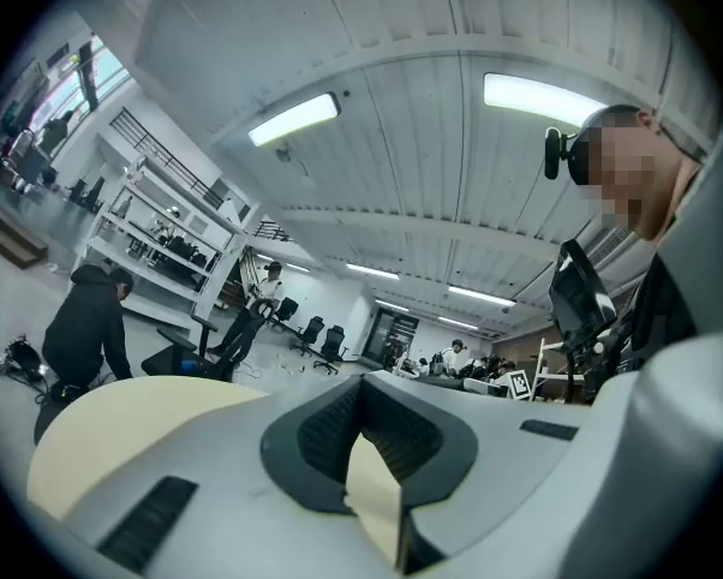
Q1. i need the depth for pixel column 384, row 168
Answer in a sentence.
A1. The distance between the lens and pixel column 384, row 168 is 69.2 in.

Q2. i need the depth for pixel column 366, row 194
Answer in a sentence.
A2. The distance between the lens and pixel column 366, row 194 is 88.3 in.

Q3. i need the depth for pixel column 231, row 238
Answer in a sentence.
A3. The distance between the lens and pixel column 231, row 238 is 108.3 in.

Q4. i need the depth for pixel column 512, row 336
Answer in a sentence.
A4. The distance between the lens and pixel column 512, row 336 is 163.4 in.

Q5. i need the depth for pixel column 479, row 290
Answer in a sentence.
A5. The distance between the lens and pixel column 479, row 290 is 137.0 in.

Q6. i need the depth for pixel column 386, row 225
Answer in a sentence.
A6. The distance between the lens and pixel column 386, row 225 is 97.4 in.

